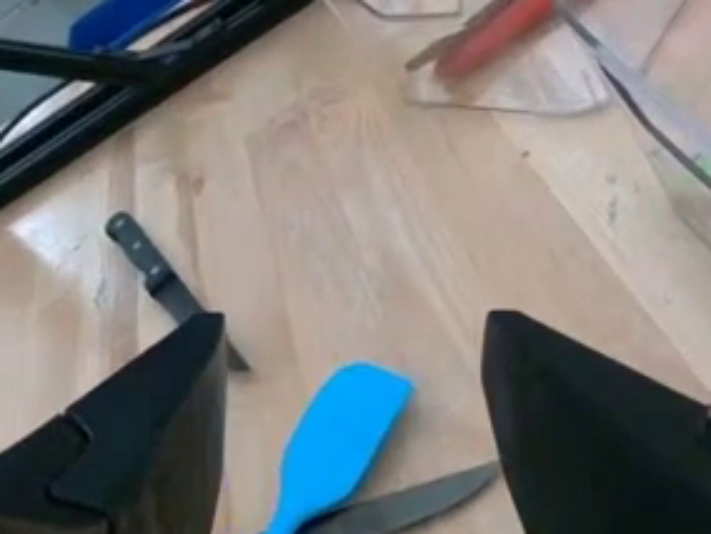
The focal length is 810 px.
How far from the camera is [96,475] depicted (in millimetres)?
62

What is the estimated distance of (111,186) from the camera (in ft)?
1.989

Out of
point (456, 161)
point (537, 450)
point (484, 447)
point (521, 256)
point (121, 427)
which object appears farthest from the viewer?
point (456, 161)

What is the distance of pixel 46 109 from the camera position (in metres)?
0.733

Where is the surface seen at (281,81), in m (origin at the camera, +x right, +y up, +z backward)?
(-0.055, 0.135, -0.576)

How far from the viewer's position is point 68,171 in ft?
2.181

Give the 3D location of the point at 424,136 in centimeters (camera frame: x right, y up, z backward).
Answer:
(3.7, 7.3, -44.9)

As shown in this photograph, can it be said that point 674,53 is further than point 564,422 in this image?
Yes

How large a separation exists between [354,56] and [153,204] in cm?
17.3

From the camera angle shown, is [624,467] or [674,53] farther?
[674,53]

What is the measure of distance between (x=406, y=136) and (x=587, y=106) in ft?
0.338

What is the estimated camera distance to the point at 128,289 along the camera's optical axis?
0.500m

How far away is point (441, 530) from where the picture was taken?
0.299m

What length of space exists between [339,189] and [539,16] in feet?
0.487

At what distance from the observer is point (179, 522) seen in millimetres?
77

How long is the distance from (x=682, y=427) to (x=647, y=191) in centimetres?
29.4

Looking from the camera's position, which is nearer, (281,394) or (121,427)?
(121,427)

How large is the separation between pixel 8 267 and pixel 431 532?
0.438 m

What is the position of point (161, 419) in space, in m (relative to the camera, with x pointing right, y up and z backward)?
(-0.017, -0.014, -0.071)

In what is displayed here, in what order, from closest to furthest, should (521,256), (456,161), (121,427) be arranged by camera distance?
1. (121,427)
2. (521,256)
3. (456,161)

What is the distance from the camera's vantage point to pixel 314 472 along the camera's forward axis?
32.5cm

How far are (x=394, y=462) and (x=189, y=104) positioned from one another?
39.6 cm

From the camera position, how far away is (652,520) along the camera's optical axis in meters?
0.071
